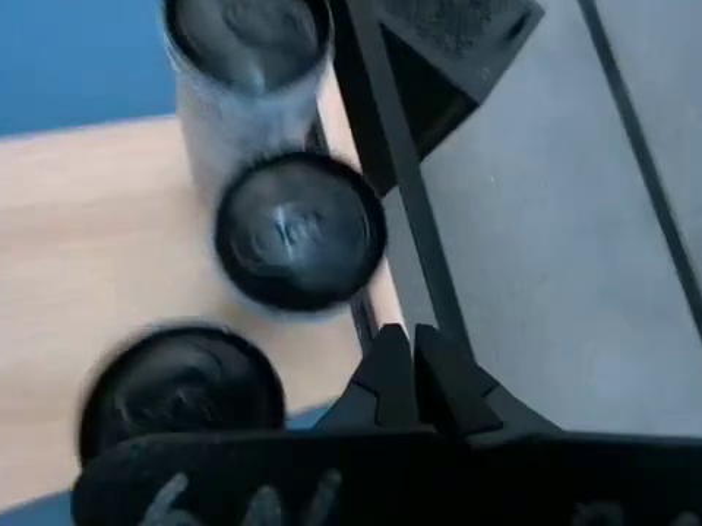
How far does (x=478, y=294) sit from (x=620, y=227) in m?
0.558

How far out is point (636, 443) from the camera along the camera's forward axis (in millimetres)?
36

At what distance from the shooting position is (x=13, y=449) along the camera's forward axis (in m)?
0.247

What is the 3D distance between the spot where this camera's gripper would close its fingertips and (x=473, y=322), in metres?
1.199

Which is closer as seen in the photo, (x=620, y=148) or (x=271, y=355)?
(x=271, y=355)

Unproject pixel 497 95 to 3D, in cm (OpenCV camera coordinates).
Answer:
(44.5, -50.6, 141.5)

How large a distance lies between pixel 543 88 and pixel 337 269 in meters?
1.550

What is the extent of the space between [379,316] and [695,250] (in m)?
1.645

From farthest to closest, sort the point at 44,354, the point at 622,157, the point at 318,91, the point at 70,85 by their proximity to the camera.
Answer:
the point at 622,157 > the point at 70,85 > the point at 44,354 > the point at 318,91

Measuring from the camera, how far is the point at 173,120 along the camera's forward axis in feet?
0.968

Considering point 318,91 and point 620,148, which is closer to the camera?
point 318,91

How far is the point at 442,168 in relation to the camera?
1.313m

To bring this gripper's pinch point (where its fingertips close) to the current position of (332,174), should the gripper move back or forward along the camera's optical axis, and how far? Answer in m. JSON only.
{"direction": "forward", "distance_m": 0.044}

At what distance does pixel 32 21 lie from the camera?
324 millimetres

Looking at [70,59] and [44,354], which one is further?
[70,59]

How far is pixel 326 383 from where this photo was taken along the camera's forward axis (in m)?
0.292

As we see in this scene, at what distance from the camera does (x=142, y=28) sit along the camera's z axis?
34.2 centimetres

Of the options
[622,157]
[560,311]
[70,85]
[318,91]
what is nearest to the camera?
[318,91]

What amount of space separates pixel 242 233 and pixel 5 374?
0.642ft

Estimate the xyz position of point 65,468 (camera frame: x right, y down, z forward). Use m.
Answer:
(-0.151, 0.108, 0.251)

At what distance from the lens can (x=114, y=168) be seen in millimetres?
282

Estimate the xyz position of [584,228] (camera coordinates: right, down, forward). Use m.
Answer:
(0.707, -0.104, 1.405)

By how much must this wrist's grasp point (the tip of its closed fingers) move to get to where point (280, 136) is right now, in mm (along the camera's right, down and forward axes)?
(-42, -68, 75)

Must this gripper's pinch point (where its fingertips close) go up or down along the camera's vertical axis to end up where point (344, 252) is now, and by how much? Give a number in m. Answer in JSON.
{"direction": "up", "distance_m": 0.023}

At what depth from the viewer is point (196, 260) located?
285mm

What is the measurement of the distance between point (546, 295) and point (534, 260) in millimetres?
105

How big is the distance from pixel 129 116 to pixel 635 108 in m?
1.695
